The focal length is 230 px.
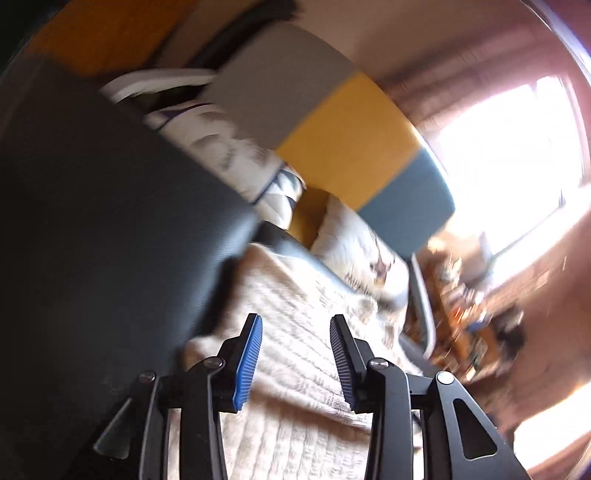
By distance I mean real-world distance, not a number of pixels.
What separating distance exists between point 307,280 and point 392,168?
0.690 metres

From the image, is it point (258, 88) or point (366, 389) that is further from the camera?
point (258, 88)

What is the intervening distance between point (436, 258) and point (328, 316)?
1.369 meters

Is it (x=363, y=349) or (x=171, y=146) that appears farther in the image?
(x=171, y=146)

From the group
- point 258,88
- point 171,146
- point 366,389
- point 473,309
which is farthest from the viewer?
point 473,309

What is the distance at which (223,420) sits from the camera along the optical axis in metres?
0.134

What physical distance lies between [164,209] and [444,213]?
1.053 meters

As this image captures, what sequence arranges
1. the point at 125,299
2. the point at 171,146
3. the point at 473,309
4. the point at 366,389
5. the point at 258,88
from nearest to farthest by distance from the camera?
the point at 366,389 → the point at 125,299 → the point at 171,146 → the point at 258,88 → the point at 473,309

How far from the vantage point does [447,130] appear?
0.852m

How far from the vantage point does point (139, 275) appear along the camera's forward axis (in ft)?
0.561

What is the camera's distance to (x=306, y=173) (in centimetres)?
77.9

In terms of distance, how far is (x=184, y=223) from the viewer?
235mm

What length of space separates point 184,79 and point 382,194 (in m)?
0.810

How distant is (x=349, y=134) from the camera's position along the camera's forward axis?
2.279 feet

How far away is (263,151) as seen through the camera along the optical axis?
24.87 inches

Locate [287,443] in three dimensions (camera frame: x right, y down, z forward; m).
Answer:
(-0.006, 0.164, 0.154)

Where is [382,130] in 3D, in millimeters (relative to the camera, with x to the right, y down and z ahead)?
(318, -464, 680)

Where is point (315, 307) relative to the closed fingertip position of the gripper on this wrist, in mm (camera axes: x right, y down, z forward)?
(24, 20, 125)

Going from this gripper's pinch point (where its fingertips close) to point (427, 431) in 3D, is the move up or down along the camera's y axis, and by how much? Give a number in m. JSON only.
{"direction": "down", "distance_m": 0.024}

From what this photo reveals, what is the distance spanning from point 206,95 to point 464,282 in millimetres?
1967

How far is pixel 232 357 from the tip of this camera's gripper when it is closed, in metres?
0.055

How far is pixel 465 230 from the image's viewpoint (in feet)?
3.775

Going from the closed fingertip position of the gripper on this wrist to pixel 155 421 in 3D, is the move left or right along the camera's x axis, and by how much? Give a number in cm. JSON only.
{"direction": "left", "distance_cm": 4.4}

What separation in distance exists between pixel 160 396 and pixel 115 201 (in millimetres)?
214

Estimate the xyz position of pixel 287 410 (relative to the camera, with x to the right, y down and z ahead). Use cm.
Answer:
(-0.6, 13.5, 17.1)

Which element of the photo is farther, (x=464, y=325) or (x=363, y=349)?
(x=464, y=325)

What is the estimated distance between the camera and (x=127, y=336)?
138 millimetres
